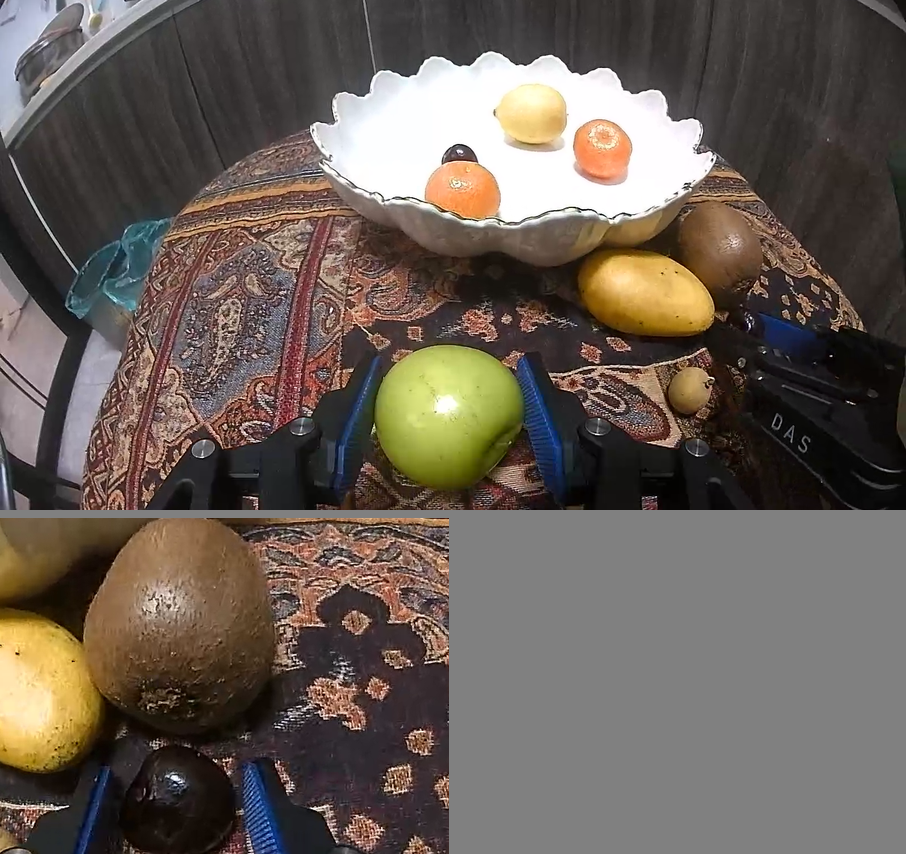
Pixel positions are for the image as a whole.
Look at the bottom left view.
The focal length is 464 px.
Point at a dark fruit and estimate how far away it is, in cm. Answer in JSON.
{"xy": [177, 813], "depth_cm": 10.7}
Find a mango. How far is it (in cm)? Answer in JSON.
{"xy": [2, 686], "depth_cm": 12.0}
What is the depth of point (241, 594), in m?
0.112
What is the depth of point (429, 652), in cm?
15.0
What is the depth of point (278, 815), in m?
0.092
